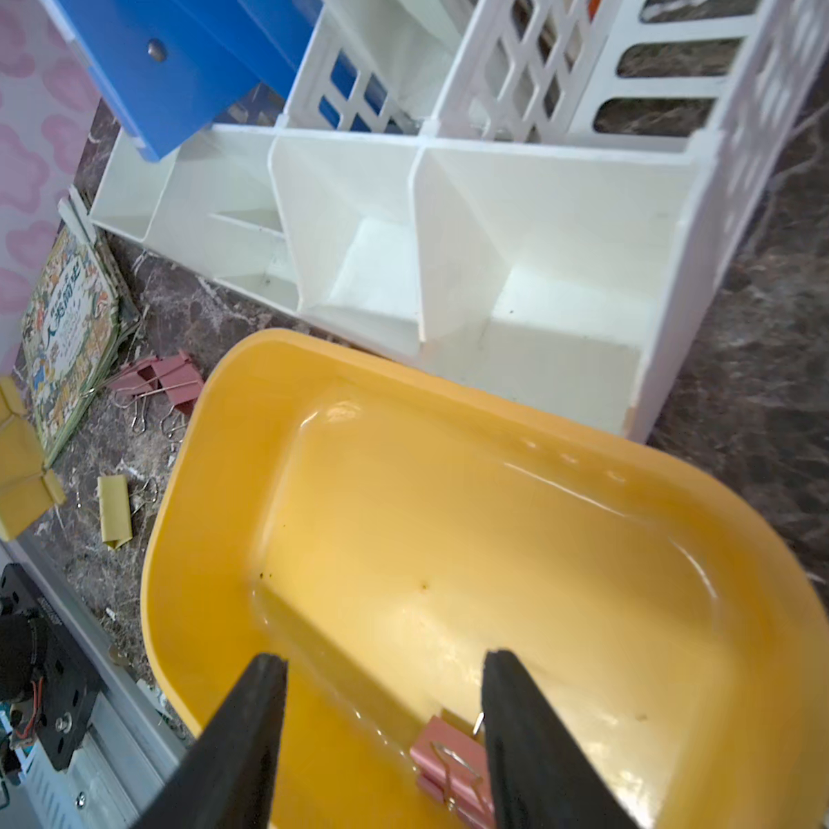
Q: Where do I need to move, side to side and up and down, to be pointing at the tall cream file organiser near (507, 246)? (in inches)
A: 2.1 inches right, 2.4 inches up
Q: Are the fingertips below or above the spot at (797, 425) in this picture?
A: below
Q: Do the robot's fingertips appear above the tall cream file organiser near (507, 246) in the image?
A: no
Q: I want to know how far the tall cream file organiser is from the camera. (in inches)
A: around 7.8 inches
